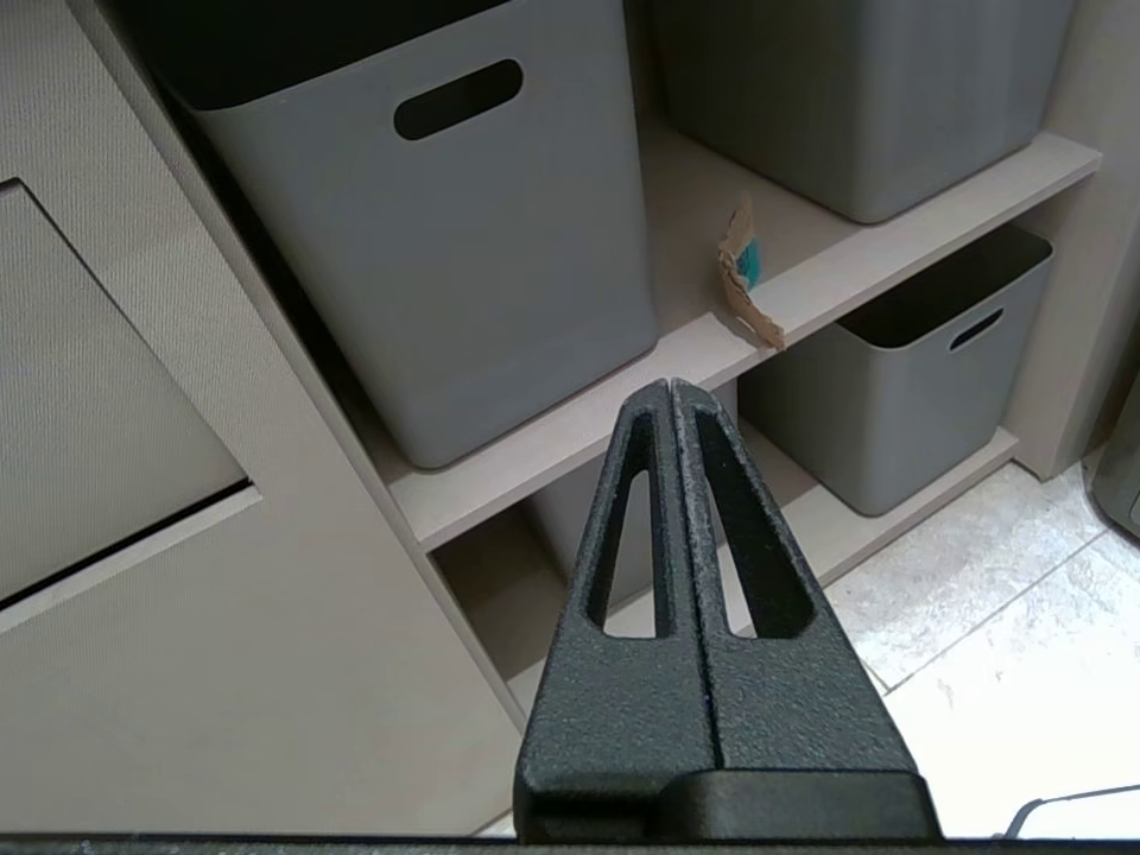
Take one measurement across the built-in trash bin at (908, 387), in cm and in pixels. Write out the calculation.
Physical span ≈ 33.4 cm
Opposite edges: (792, 457), (1035, 312)
Apparent span = sqrt((1035 - 792)^2 + (457 - 312)^2) = 283 px
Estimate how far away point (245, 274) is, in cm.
39.0
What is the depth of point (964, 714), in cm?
84.8
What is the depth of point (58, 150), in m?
0.31
